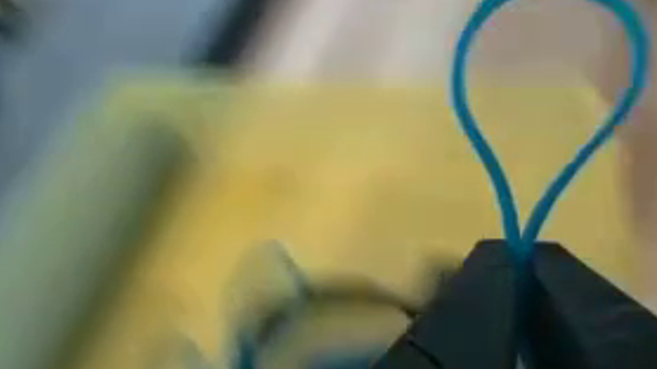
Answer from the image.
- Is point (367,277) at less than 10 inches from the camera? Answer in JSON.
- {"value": false}
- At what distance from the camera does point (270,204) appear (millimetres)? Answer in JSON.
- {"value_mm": 365}
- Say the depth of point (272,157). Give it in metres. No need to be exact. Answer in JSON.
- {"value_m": 0.37}
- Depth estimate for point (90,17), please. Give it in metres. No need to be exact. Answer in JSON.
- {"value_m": 2.34}
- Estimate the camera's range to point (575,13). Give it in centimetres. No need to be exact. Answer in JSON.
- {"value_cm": 33}
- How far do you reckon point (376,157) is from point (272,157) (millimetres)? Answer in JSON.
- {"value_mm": 63}
